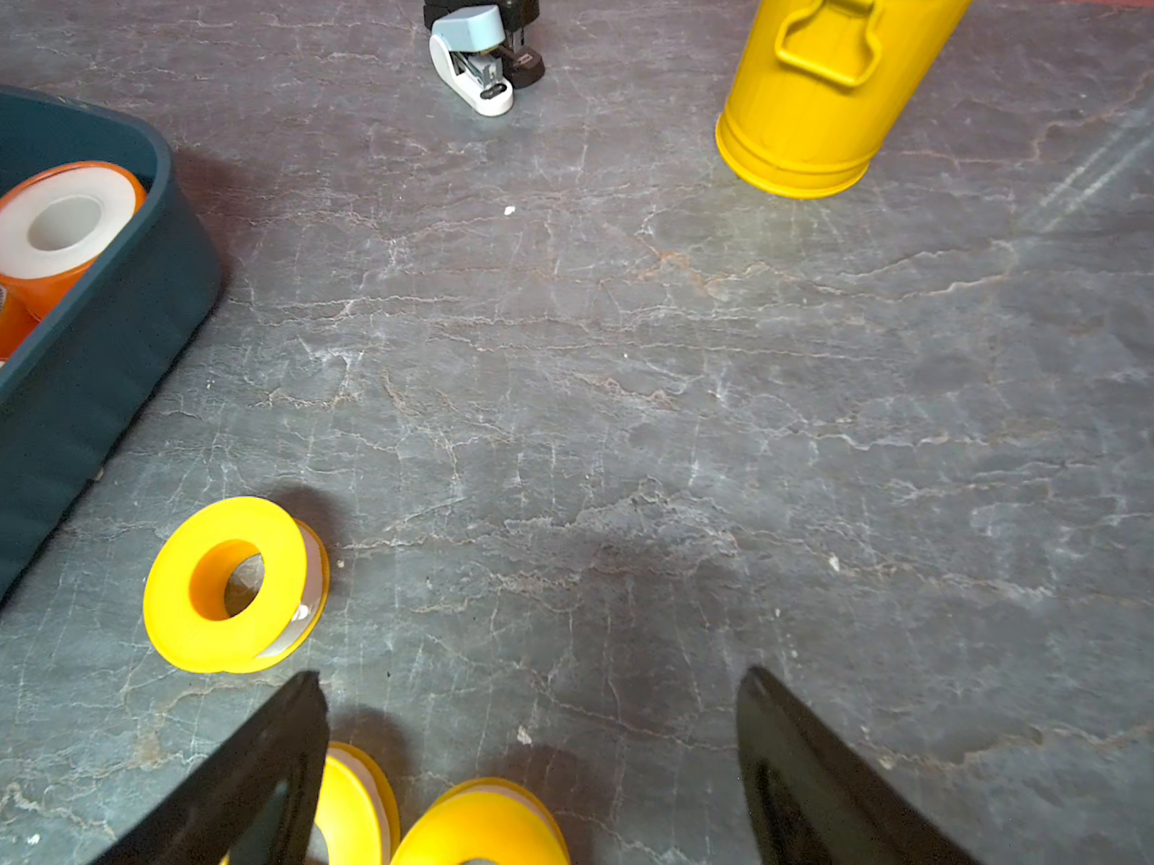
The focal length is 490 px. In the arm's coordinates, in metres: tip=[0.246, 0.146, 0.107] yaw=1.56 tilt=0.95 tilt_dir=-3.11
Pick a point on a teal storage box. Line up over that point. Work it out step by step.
Teal storage box: pixel (130, 326)
Where the gripper would land: (538, 698)
Error right in the image ≈ -0.171 m
Error up in the image ≈ 0.127 m
Image right, in the arm's axes = (cos(yaw), sin(yaw)) = (cos(1.56), sin(1.56)) = (0.011, 1.000)
Image up, in the arm's axes = (-sin(yaw), cos(yaw)) = (-1.000, 0.011)
Move = error right × image right + error up × image up = -0.171 × (0.011, 1.000) + 0.127 × (-1.000, 0.011) = (-0.129, -0.170) m
Goal = tip + move = (0.246, 0.146) + (-0.129, -0.170) = (0.117, -0.024) m
Length of the move = √((-0.129)² + (-0.170)²) = 0.213 m
Lined up to begin with (within 0.02 m)? 0.213 ≥ 0.02, so no
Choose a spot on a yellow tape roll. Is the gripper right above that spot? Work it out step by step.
Yellow tape roll: pixel (208, 641)
Where the gripper would land: (538, 698)
Error right in the image ≈ -0.114 m
Error up in the image ≈ 0.015 m
Image right, in the arm's axes = (cos(yaw), sin(yaw)) = (cos(1.56), sin(1.56)) = (0.011, 1.000)
Image up, in the arm's axes = (-sin(yaw), cos(yaw)) = (-1.000, 0.011)
Move = error right × image right + error up × image up = -0.114 × (0.011, 1.000) + 0.015 × (-1.000, 0.011) = (-0.016, -0.114) m
Goal = tip + move = (0.246, 0.146) + (-0.016, -0.114) = (0.230, 0.032) m
Length of the move = √((-0.016)² + (-0.114)²) = 0.115 m
Lined up (within 0.02 m)? 0.115 ≥ 0.02, so no
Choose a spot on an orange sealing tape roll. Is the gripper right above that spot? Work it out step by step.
Orange sealing tape roll: pixel (44, 232)
Where the gripper would land: (538, 698)
Error right in the image ≈ -0.221 m
Error up in the image ≈ 0.170 m
Image right, in the arm's axes = (cos(yaw), sin(yaw)) = (cos(1.56), sin(1.56)) = (0.011, 1.000)
Image up, in the arm's axes = (-sin(yaw), cos(yaw)) = (-1.000, 0.011)
Move = error right × image right + error up × image up = -0.221 × (0.011, 1.000) + 0.170 × (-1.000, 0.011) = (-0.172, -0.219) m
Goal = tip + move = (0.246, 0.146) + (-0.172, -0.219) = (0.074, -0.073) m
Length of the move = √((-0.172)² + (-0.219)²) = 0.278 m
Lined up (within 0.02 m)? 0.278 ≥ 0.02, so no
